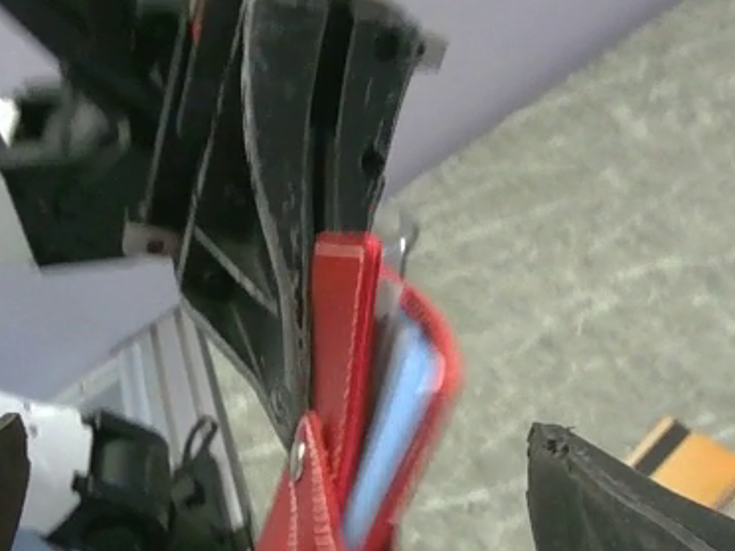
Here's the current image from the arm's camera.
Q: Is the distance from the camera to pixel (390, 79) smaller than the distance from the camera to pixel (554, 390)?
A: Yes
Q: Say the depth of pixel (730, 263). (in inches)
A: 22.4in
Q: Pixel (70, 378) to pixel (694, 180), how far in inches?
A: 23.5in
Q: Can you tell how far pixel (566, 476) is from the camera in inches?
A: 4.9in
Q: Okay, pixel (70, 378) versus pixel (694, 180): which one's closer to the camera?
A: Pixel (694, 180)
Q: Let me know the depth of pixel (475, 358). (in inches)
A: 24.3in
